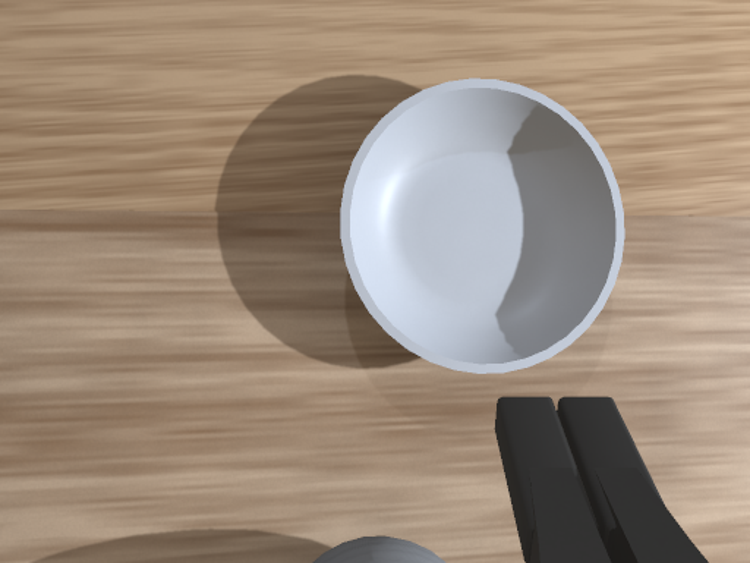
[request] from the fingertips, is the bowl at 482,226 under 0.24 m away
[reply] Yes.
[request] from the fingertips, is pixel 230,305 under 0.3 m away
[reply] Yes.
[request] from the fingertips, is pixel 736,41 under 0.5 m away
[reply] Yes.
